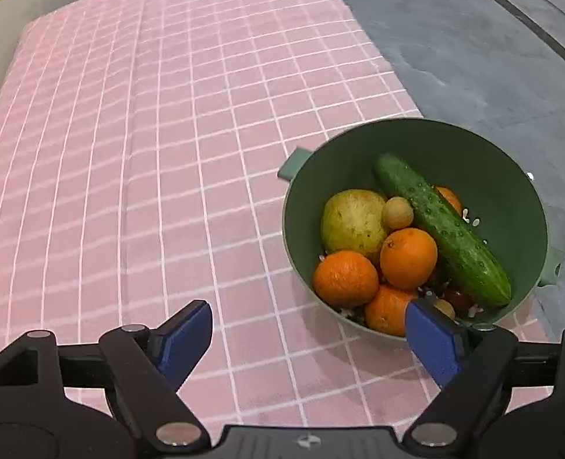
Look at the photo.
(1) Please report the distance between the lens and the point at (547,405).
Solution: Roughly 0.063 metres
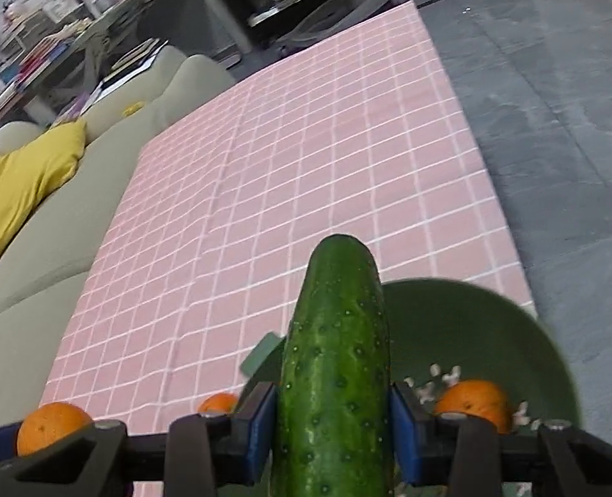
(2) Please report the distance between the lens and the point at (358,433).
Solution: Roughly 0.111 metres
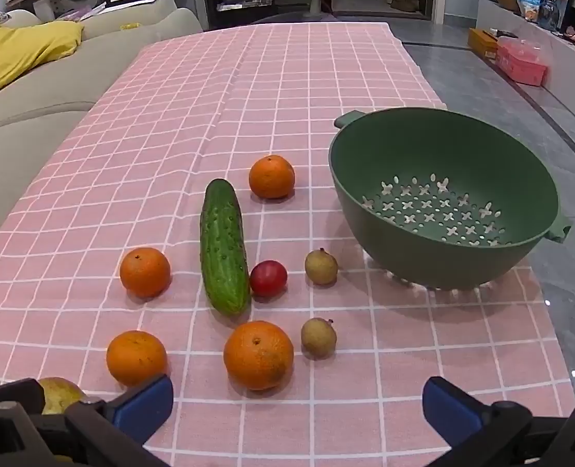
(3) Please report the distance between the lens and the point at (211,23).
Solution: Roughly 2.500 metres
